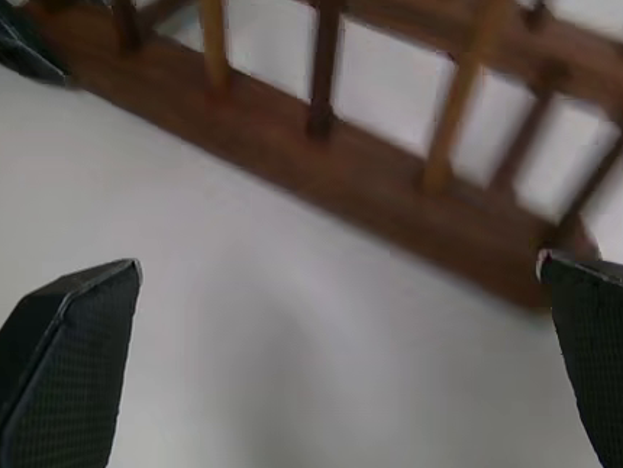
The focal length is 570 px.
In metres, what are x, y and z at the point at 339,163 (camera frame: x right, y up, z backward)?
(0.008, 0.022, -0.174)

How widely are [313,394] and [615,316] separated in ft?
0.291

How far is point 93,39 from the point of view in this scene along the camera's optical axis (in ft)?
0.667

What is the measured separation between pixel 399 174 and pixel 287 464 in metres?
0.088

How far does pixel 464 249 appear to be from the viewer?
0.164 m

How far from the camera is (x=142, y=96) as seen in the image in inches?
7.71

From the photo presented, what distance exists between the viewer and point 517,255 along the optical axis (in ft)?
0.523

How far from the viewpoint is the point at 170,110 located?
0.633ft

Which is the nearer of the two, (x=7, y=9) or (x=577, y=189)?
(x=577, y=189)

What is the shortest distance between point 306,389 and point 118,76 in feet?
0.412

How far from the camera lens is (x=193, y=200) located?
0.624 feet

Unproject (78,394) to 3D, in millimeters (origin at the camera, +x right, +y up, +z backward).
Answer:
(-30, -21, -72)

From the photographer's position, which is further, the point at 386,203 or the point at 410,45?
the point at 410,45

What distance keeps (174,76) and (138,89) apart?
0.044ft

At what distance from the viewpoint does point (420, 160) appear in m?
0.177

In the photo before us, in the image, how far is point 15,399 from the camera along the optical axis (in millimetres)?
58

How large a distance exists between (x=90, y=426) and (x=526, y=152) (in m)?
0.162

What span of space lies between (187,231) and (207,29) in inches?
2.49

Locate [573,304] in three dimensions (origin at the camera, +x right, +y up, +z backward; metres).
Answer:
(0.042, -0.011, -0.094)

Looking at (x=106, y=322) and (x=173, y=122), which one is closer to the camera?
(x=106, y=322)

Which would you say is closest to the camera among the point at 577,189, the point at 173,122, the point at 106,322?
the point at 106,322

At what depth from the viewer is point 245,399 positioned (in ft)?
0.496

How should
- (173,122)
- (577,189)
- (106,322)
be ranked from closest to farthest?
(106,322)
(577,189)
(173,122)
